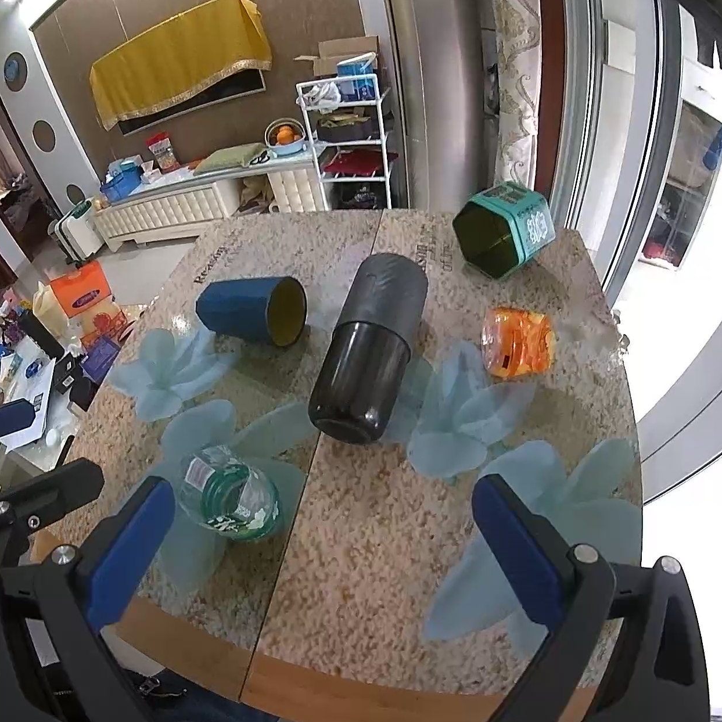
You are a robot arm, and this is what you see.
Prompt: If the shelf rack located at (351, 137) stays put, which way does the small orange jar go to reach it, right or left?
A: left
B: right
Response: A

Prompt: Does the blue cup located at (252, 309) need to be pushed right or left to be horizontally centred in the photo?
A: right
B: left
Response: A

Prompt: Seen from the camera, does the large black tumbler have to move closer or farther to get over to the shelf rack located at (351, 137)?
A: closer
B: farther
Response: B

